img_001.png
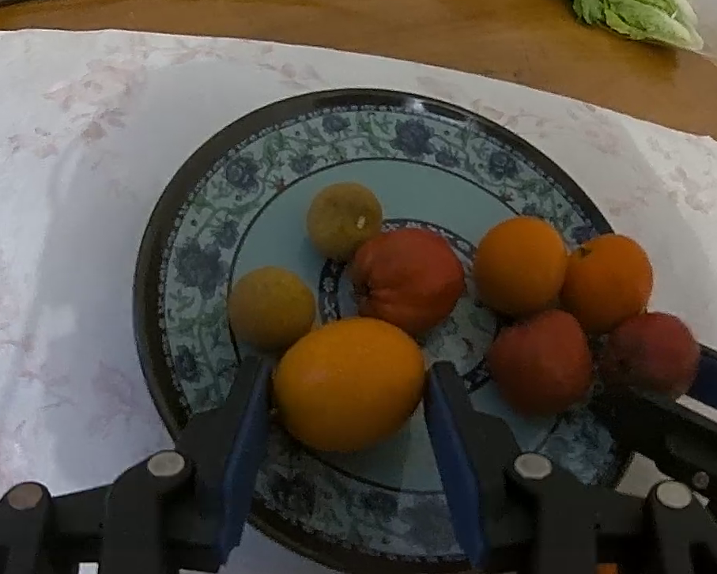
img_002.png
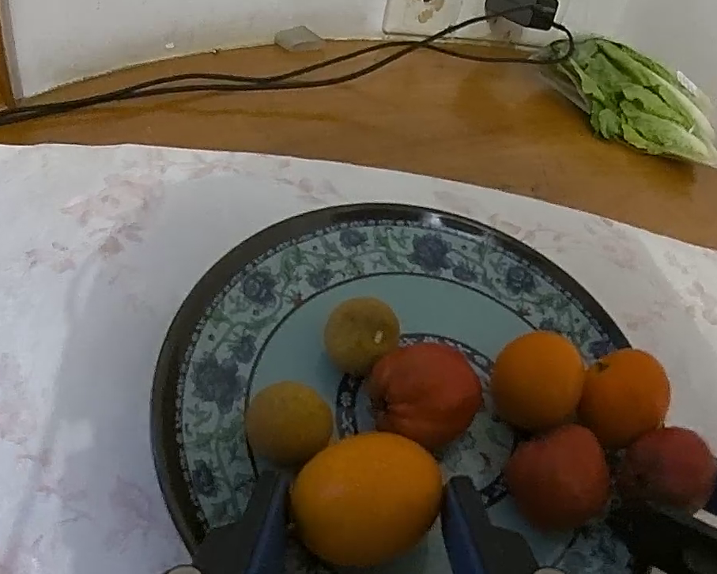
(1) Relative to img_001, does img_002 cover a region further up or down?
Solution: Up.
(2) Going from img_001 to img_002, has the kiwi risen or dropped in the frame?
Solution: Dropped.
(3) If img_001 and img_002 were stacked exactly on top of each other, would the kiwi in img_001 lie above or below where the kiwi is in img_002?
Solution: Above.
